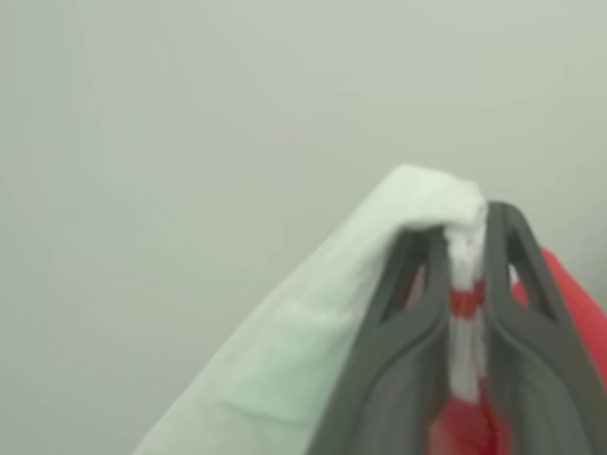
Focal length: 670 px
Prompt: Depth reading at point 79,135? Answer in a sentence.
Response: Point 79,135 appears at a camera distance of 632 millimetres.

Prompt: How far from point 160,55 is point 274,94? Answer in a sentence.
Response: Going straight from point 274,94 to point 160,55 covers 115 millimetres.

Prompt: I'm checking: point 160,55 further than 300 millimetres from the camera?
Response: yep

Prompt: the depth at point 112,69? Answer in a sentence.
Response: Relative to the camera, point 112,69 sits at a depth of 631 millimetres.

